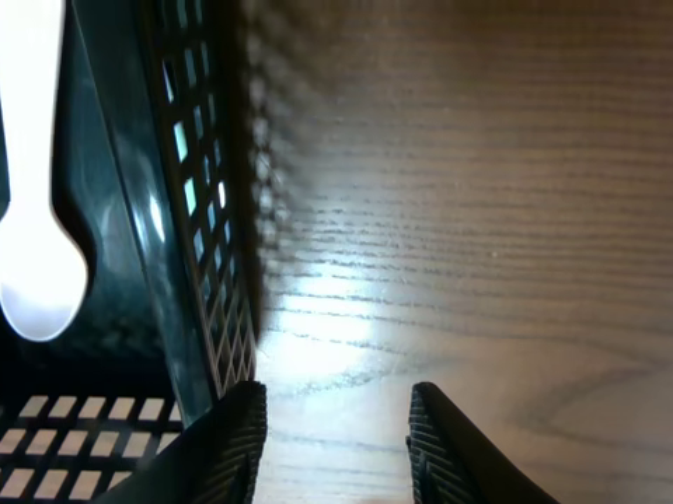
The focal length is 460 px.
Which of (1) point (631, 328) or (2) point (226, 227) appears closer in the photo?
(2) point (226, 227)

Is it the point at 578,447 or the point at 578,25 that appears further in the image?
the point at 578,447

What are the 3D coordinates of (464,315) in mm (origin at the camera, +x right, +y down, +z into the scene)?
(51, 25, 181)

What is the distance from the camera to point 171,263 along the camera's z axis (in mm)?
97

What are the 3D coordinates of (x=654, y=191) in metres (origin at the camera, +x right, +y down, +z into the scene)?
(0.107, -0.021, 0.152)

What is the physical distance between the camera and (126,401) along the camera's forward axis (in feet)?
0.631

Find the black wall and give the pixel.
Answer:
(194, 210)

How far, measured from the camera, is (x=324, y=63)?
13.7cm

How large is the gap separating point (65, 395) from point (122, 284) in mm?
61

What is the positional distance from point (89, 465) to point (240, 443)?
122 millimetres

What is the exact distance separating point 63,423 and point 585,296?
0.694 feet

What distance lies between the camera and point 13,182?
149 millimetres

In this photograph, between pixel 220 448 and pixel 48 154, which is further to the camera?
pixel 48 154

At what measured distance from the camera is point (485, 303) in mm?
177

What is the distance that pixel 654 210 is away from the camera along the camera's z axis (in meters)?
0.156

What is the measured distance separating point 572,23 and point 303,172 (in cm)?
9.1

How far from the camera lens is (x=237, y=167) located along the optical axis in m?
0.152

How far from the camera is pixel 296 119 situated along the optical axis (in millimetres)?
145
